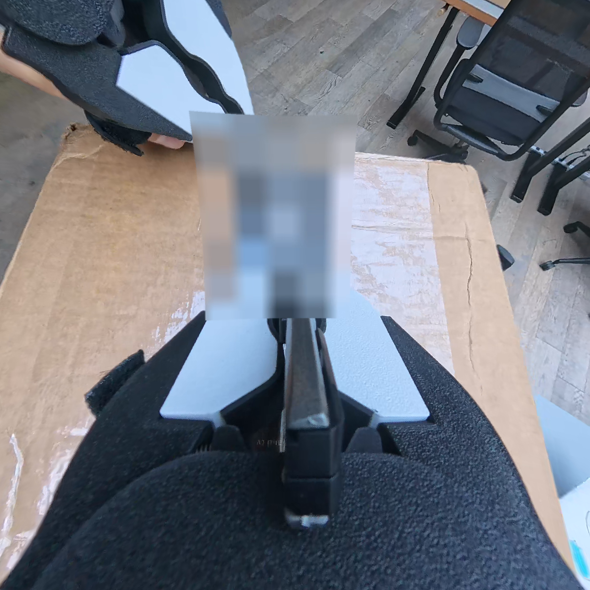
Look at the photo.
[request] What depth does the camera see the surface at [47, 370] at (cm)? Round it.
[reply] 14 cm.
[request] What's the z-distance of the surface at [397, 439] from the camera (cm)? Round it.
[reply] 6 cm.
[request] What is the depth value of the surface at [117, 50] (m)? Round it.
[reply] 0.12 m.
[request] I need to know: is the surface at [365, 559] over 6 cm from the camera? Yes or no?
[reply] No.
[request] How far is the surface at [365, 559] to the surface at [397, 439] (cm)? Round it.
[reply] 2 cm.
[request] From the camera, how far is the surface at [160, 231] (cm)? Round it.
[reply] 17 cm.
